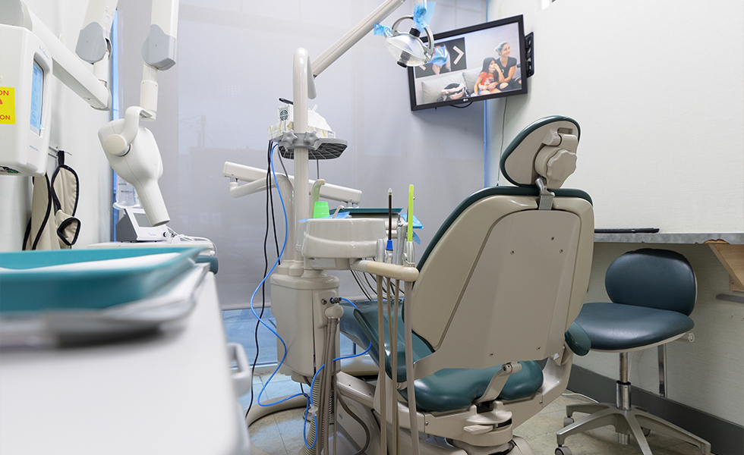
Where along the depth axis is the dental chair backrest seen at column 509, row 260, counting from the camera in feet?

about 4.1 ft

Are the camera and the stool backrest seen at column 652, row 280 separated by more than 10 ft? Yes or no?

no

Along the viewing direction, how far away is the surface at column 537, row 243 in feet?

about 4.2 ft

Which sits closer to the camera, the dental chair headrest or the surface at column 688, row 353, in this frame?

the dental chair headrest

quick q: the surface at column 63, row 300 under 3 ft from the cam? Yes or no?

yes

